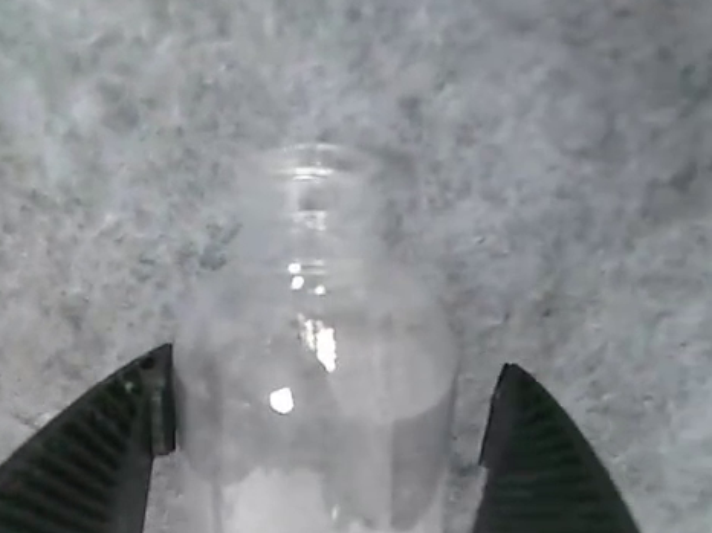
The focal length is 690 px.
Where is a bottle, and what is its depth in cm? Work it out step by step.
Position in the image: (315, 352)
Edge pixels: (176, 384), (453, 384)
Span in the image = 453 − 176 = 277 px
Physical span ≈ 5.1 cm
Distance = focal length × physical span ÷ span in the image = 690 × 5.1 ÷ 277 = 12.7 cm
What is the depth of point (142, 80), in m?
0.11
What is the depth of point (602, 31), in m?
0.11
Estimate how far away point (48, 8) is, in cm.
10.2
